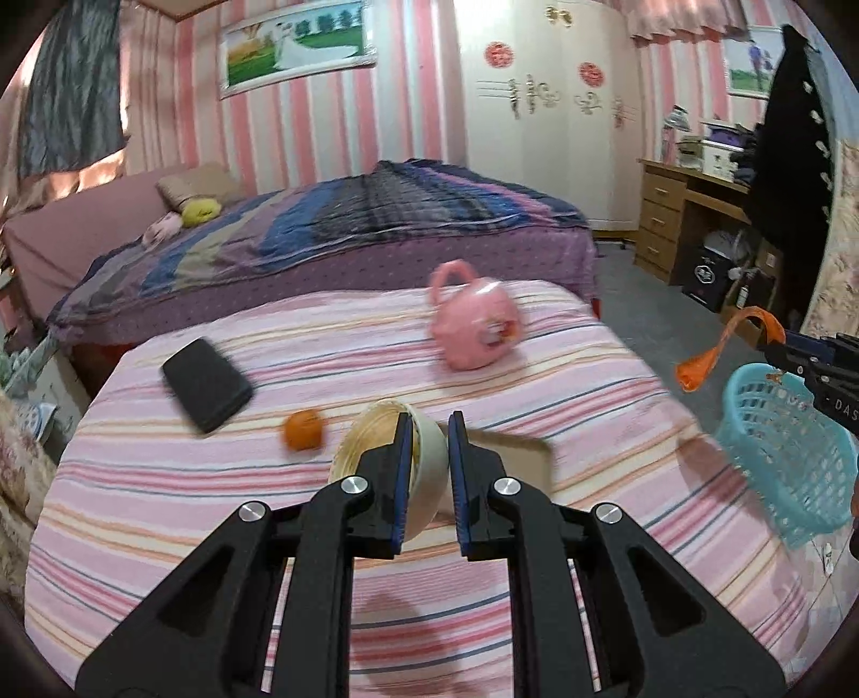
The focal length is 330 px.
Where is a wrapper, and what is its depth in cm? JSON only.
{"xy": [703, 362], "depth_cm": 17.3}
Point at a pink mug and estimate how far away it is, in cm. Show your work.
Pixel: (474, 325)
Endpoints: (444, 263), (496, 361)
Apparent size = sqrt((496 - 444)**2 + (361 - 263)**2) = 111 px
Physical size ~ 10.4 cm
Distance from the camera = focal length * physical size / apparent size = 330 * 10.4 / 111 = 30.9 cm
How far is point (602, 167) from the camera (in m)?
2.074
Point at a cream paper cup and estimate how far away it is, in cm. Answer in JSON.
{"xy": [430, 474], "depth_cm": 10.7}
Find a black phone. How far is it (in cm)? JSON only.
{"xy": [207, 383], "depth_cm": 30.0}
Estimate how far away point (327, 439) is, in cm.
25.9
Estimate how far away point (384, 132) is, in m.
2.294
